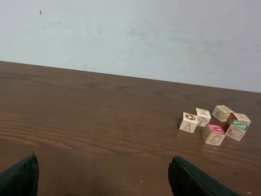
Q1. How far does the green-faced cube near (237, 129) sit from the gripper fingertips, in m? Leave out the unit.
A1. 0.409

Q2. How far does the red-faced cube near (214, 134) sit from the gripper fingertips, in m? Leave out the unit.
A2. 0.341

